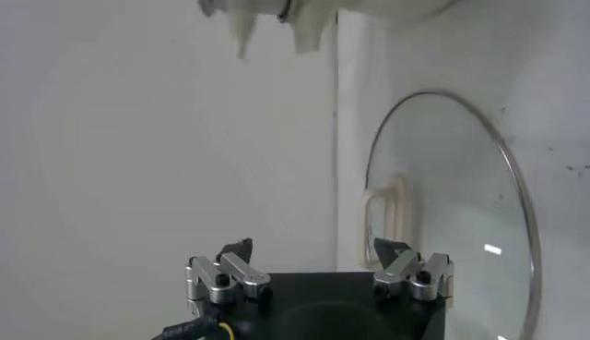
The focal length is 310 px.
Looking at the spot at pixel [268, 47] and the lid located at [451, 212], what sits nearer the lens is the lid located at [451, 212].
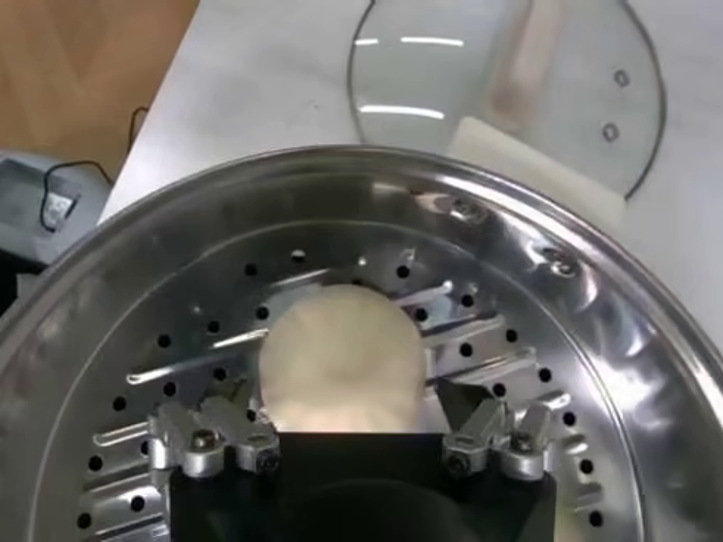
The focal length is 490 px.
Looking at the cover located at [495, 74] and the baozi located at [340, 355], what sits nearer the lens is the baozi.
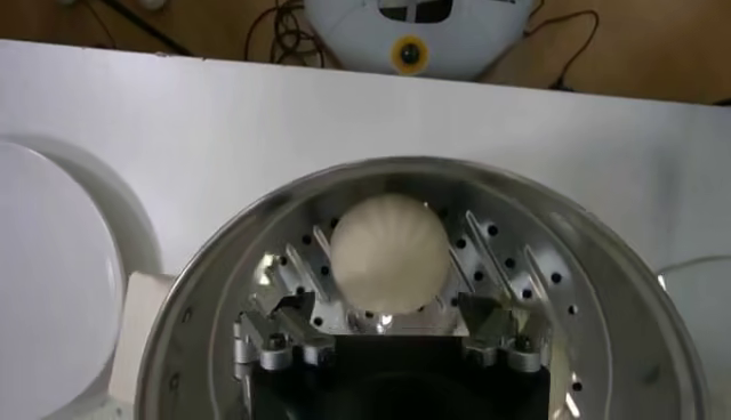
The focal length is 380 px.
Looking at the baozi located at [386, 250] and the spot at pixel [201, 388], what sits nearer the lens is the baozi located at [386, 250].
